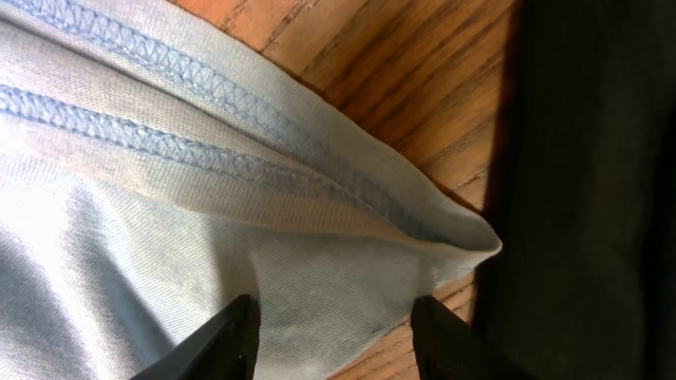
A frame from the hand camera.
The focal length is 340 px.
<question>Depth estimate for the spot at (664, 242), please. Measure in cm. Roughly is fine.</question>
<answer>I'd say 8 centimetres.</answer>
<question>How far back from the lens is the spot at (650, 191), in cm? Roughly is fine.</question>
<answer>The depth is 8 centimetres.</answer>
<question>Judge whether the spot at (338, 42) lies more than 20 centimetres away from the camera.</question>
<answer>No.</answer>
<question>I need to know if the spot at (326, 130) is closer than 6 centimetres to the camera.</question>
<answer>No.</answer>
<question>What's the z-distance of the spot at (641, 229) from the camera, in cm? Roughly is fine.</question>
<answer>I'd estimate 8 centimetres.</answer>
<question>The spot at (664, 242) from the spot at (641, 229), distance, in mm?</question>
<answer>They're about 6 millimetres apart.</answer>
